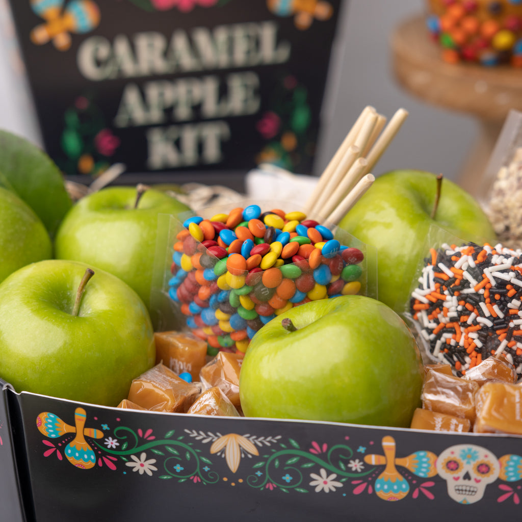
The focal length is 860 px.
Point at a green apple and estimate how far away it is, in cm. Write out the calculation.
Location: (333, 364)
Endpoints: (242, 367), (420, 363)
Span in pixels = √((420 − 242)² + (367 − 363)²) = 178 px
Real span ≈ 7.0 cm
Distance = focal length × real span / span in pixels = 860 × 7.0 / 178 = 33.8 cm
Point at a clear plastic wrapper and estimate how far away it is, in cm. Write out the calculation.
Location: (250, 268)
Endpoints: (153, 286), (373, 250)
Span in pixels = √((373 − 153)² + (286 − 250)²) = 223 px
Real span ≈ 10.1 cm
Distance = focal length × real span / span in pixels = 860 × 10.1 / 223 = 39.0 cm
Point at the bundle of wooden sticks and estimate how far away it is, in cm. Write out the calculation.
Location: (353, 165)
Endpoints: (319, 216), (399, 108)
Span in pixels = √((399 − 319)² + (216 − 108)²) = 134 px
Real span ≈ 6.5 cm
Distance = focal length × real span / span in pixels = 860 × 6.5 / 134 = 41.7 cm
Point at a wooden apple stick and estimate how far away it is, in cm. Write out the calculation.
Location: (338, 157)
Endpoints: (305, 211), (370, 105)
Span in pixels = √((370 − 305)² + (211 − 105)²) = 124 px
Real span ≈ 6.1 cm
Distance = focal length × real span / span in pixels = 860 × 6.1 / 124 = 42.3 cm
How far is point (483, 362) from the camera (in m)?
0.37
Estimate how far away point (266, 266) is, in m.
0.37
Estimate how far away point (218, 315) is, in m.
0.39
